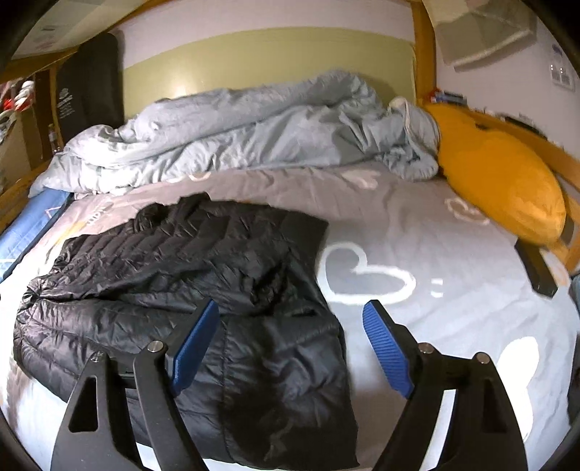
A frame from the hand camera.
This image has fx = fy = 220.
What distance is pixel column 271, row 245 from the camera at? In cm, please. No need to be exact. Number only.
27
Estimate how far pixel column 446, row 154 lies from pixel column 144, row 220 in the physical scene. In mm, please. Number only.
802
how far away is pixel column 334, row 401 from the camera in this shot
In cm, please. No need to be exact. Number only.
13
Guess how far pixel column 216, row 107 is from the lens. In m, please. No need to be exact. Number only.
0.56
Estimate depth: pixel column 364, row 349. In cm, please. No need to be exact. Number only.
20
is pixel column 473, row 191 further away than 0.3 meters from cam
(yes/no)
yes
